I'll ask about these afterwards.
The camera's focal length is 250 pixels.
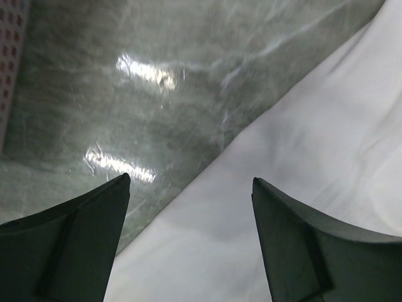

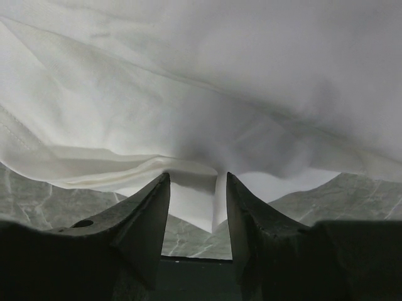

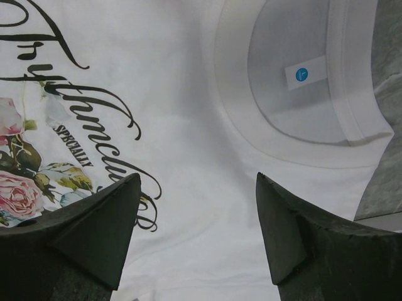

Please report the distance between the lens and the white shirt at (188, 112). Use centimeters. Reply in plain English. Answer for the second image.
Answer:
Measured from the camera, the white shirt at (188, 112) is 13.2cm away.
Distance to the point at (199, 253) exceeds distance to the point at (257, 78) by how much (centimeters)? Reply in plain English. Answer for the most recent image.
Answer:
The extra depth of the point at (199, 253) over the point at (257, 78) is 10.5cm.
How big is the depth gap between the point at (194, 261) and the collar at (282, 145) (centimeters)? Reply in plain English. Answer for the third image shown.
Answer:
Measured from the camera, the point at (194, 261) sits behind the collar at (282, 145) by 8.5cm.
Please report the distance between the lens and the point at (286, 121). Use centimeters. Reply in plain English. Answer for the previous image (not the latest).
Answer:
Relative to the camera, the point at (286, 121) sits at a depth of 13.5cm.
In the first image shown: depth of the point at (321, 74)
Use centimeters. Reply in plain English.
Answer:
From the look of it, the point at (321, 74) is 20.7cm from the camera.
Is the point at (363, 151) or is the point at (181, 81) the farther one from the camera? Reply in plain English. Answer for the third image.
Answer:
Measured from the camera, the farther of the point at (363, 151) and the point at (181, 81) is the point at (363, 151).
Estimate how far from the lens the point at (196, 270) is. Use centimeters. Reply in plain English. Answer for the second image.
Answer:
Measured from the camera, the point at (196, 270) is 24.9cm away.
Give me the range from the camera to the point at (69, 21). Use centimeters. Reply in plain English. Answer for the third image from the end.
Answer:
The point at (69, 21) lies at roughly 19.0cm from the camera.
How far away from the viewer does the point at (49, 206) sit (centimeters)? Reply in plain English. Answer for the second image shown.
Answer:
The camera depth at the point at (49, 206) is 19.4cm.
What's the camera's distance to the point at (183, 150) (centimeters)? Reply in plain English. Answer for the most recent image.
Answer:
The distance between the lens and the point at (183, 150) is 20.3cm.
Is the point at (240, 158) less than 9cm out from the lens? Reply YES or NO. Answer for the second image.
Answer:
NO.
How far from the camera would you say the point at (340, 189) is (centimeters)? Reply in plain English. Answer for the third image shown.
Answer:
Measured from the camera, the point at (340, 189) is 22.1cm away.
